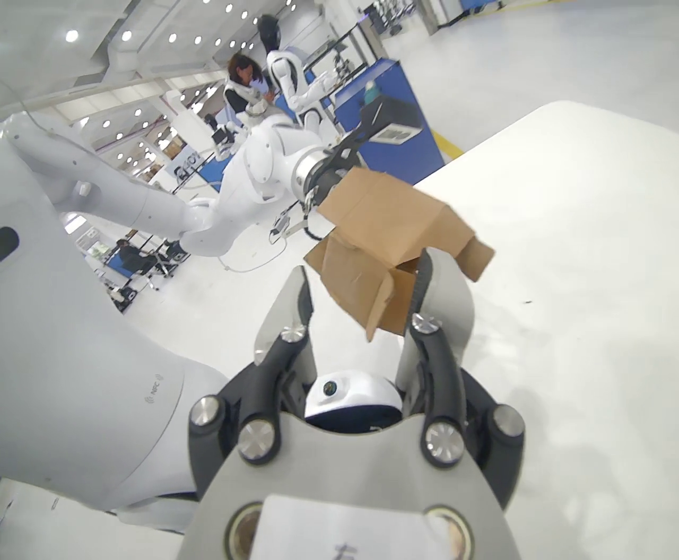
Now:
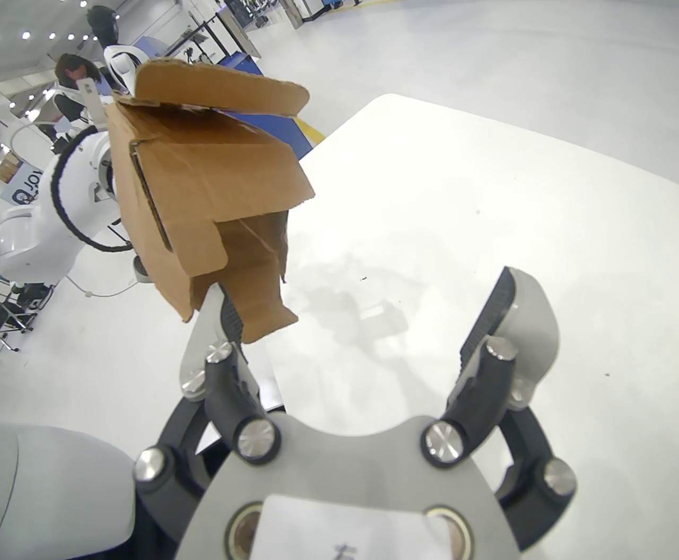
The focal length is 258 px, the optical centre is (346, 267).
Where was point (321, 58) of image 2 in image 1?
[455, 64]
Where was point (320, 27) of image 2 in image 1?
[456, 33]
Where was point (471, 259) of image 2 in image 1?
out of view
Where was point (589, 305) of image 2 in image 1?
out of view
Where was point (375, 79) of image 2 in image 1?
[518, 85]
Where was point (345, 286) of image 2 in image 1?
[505, 308]
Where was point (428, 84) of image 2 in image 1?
[586, 94]
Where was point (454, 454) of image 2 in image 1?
on the gripper
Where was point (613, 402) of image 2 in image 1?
out of view
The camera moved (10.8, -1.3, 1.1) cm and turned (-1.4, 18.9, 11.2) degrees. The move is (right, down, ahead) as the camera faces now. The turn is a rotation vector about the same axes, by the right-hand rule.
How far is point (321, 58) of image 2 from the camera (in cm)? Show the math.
In image 1: (455, 64)
Lens distortion: too large to triangulate
Depth ≈ 342.1 cm
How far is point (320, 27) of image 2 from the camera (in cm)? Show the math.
In image 1: (456, 33)
Lens distortion: too large to triangulate
Depth ≈ 427.3 cm
